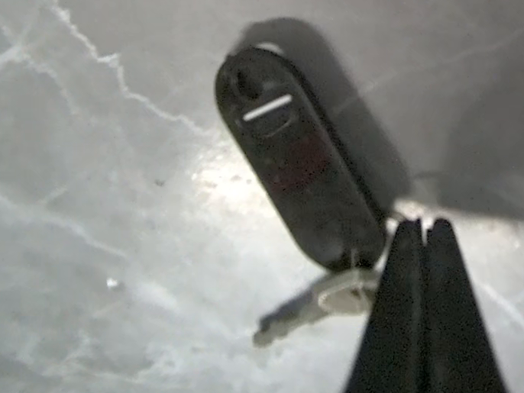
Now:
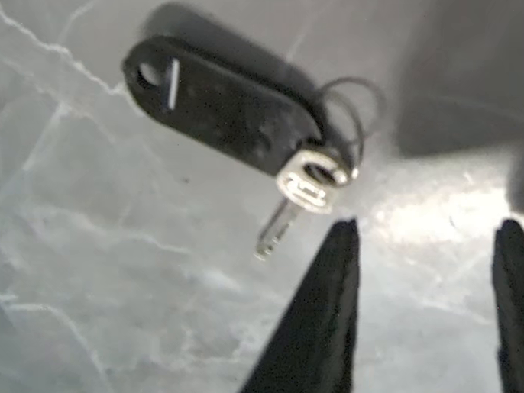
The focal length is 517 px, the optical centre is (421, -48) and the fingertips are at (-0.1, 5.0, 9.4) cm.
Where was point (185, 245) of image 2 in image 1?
[126, 249]
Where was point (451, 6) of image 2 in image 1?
out of view
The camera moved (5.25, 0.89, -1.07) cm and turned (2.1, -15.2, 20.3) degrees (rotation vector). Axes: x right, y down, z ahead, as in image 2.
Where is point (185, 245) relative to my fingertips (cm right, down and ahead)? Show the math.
In image 1: (126, 249)
Lens distortion: small
Corrected for the turn = (126, 249) rotated by (-2.1, 15.2, -20.3) degrees = (393, 306)
Shift in x = 393 - 185 = 208 px
Pixels from centre = 393 - 421 = -28 px
Depth = (focal length * move right - pixels from centre * move ahead) / shift = (517 * 5.25 - (-28) * (-1.07)) / 208 = (2714.25 - 29.96) / 208 = 2684.29 / 208 = 12.9 cm
Right of the camera ~ -5.9 cm
Down from the camera ~ 6.9 cm
Offset = (right, down, depth) - fingertips = (-5.9, 6.9, 12.9) - (-0.1, 5.0, 9.4) = (-5.8, 1.9, 3.5) cm
Between the fingers? no
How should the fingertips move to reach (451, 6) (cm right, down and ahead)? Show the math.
In image 1: out of view, so can't triangulate
Depth by eye ~ 10.0 cm
Right of the camera = (x - centre x) * depth / focal length = (451 - 421) * 10.0 / 517 = 0.6 cm
Down from the camera = (y - centre y) * depth / focal length = (6 - (-48)) * 10.0 / 517 = 1.0 cm
Offset = (right, down, depth) - fingertips = (0.6, 1.0, 10.0) - (-0.1, 5.0, 9.4) = (0.7, -4.0, 0.6) cm
Between the fingers? no
